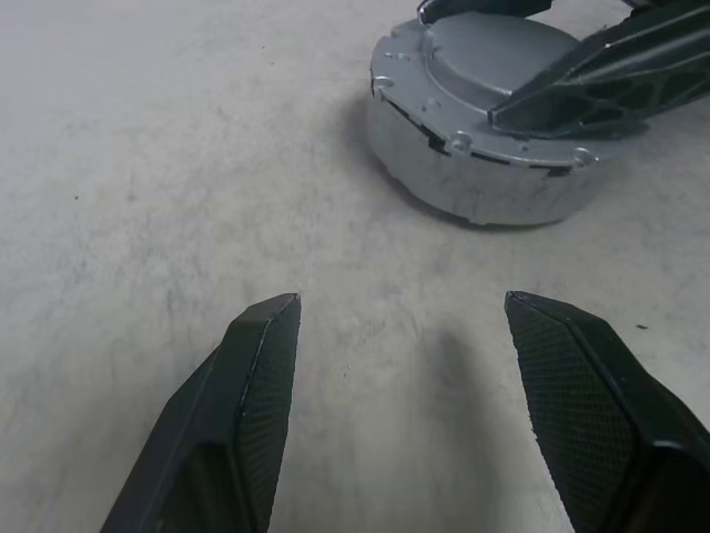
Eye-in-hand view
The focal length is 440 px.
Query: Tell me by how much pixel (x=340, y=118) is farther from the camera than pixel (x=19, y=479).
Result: Roughly 8.3 centimetres
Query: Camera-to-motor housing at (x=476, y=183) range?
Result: Roughly 12.5 centimetres
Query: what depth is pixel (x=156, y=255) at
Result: Roughly 13.0 centimetres
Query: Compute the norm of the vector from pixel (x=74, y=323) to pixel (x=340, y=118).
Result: Roughly 11.8 centimetres
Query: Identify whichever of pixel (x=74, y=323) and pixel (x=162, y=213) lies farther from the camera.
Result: Pixel (x=162, y=213)
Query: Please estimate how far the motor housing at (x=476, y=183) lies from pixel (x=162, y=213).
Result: Roughly 9.8 centimetres
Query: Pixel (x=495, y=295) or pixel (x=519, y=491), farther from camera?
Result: Pixel (x=495, y=295)
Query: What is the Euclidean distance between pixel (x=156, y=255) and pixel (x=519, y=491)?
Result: Roughly 11.4 centimetres
